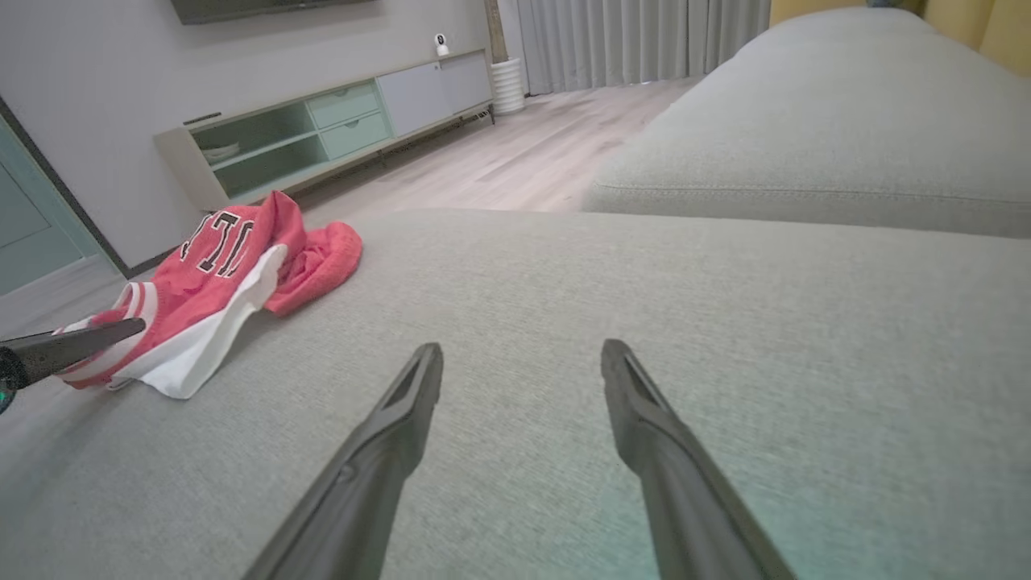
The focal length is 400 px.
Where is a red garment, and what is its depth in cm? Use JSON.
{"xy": [245, 256], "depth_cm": 32.0}
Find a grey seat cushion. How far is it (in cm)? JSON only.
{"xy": [828, 339], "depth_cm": 16.0}
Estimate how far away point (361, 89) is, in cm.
208.1
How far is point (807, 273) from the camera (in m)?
0.20
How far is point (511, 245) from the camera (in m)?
0.31
